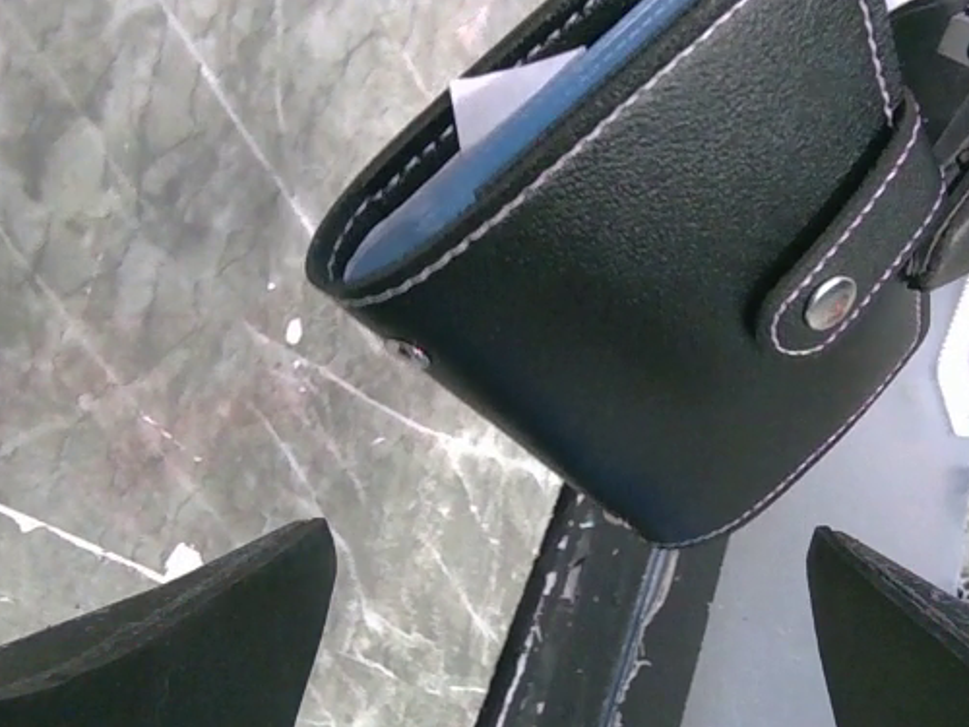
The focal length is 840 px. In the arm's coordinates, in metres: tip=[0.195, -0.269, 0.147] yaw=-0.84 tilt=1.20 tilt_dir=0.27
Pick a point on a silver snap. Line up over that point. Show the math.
Silver snap: pixel (828, 309)
Spot straight below the gripper: (209, 535)
Error right in the image ~ 0.014 m
Error up in the image ~ 0.038 m
Image right, in the arm's axes = (cos(yaw), sin(yaw)) = (cos(-0.84), sin(-0.84)) = (0.667, -0.745)
Image up, in the arm's axes = (-sin(yaw), cos(yaw)) = (0.745, 0.667)
Move = error right * image right + error up * image up = 0.014 * (0.667, -0.745) + 0.038 * (0.745, 0.667) = (0.038, 0.015) m
Goal = tip + move = (0.195, -0.269) + (0.038, 0.015) = (0.233, -0.254) m
Distance to move = sqrt(0.038**2 + 0.015**2) = 0.041 m
Lined up to begin with (within 0.02 m)? 0.041 >= 0.02, so no
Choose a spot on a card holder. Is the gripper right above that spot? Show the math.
Card holder: pixel (661, 305)
Spot straight below the gripper: (209, 535)
Error right in the image ~ -0.015 m, after correcting for the viewing angle (in raw pixels, the point is right of the landing spot)
Error up in the image ~ 0.034 m
Image right, in the arm's axes = (cos(yaw), sin(yaw)) = (cos(-0.84), sin(-0.84)) = (0.667, -0.745)
Image up, in the arm's axes = (-sin(yaw), cos(yaw)) = (0.745, 0.667)
Move = error right * image right + error up * image up = -0.015 * (0.667, -0.745) + 0.034 * (0.745, 0.667) = (0.015, 0.034) m
Goal = tip + move = (0.195, -0.269) + (0.015, 0.034) = (0.210, -0.235) m
Distance to move = sqrt(0.015**2 + 0.034**2) = 0.037 m
Lined up (within 0.02 m)? 0.037 >= 0.02, so no
